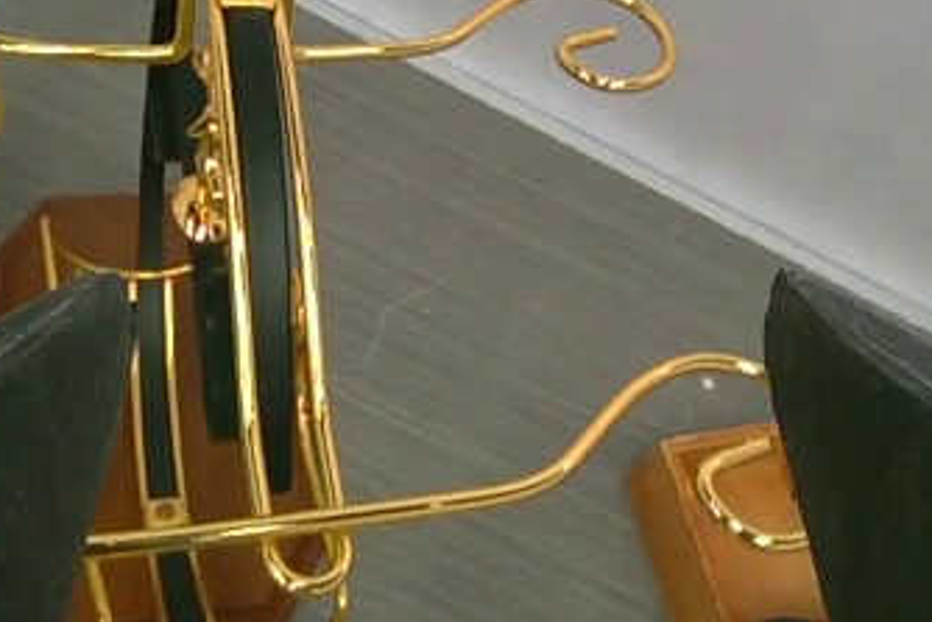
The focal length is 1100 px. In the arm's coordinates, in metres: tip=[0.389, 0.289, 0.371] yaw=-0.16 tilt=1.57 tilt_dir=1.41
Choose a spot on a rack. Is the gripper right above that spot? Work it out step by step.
Rack: pixel (244, 129)
Where the gripper would land: (335, 528)
Error right in the image ≈ -0.030 m
Error up in the image ≈ 0.078 m
Image right, in the arm's axes = (cos(yaw), sin(yaw)) = (cos(-0.16), sin(-0.16)) = (0.987, -0.159)
Image up, in the arm's axes = (-sin(yaw), cos(yaw)) = (0.159, 0.987)
Move = error right × image right + error up × image up = -0.030 × (0.987, -0.159) + 0.078 × (0.159, 0.987) = (-0.017, 0.082) m
Target = tip + move = (0.389, 0.289) + (-0.017, 0.082) = (0.372, 0.371) m
Length of the move = √((-0.017)² + 0.082²) = 0.084 m
Lined up (within 0.02 m)? 0.084 ≥ 0.02, so no
